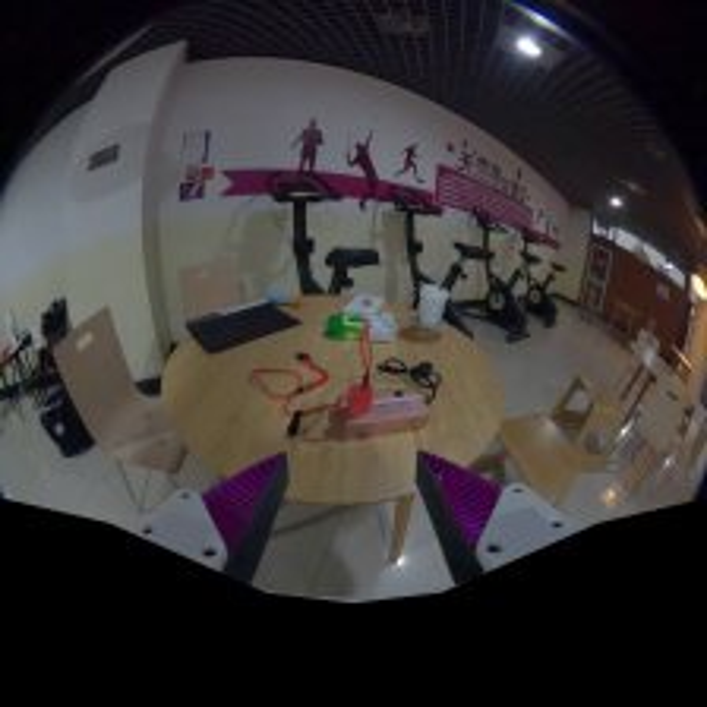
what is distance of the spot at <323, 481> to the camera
37 cm.
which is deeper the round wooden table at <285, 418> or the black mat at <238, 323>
Farther: the black mat
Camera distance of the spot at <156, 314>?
It's 151 cm away.
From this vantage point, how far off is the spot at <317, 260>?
Approximately 236 cm.
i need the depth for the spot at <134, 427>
Looks like 80 cm.
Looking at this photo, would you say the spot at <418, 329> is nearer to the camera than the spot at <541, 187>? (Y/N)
Y
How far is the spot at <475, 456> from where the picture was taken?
43 cm from the camera.
